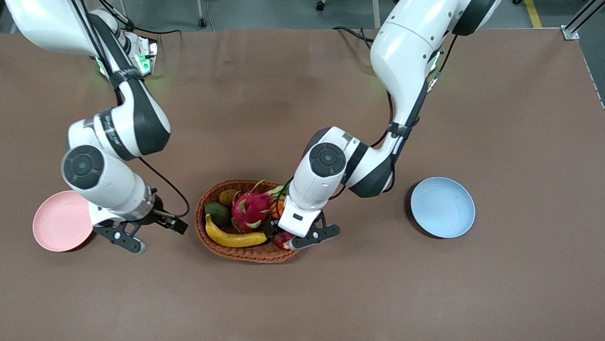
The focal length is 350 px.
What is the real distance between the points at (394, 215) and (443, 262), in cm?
19.4
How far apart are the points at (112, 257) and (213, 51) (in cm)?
83.3
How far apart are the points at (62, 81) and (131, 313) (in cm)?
89.9
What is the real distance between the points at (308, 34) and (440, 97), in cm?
54.2
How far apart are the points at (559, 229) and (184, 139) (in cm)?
123.0
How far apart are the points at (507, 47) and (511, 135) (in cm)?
39.0
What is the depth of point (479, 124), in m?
1.214
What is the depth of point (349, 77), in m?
1.295
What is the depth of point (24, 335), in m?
0.998
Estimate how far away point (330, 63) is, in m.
1.318
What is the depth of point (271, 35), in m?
1.353
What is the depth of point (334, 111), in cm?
124.6
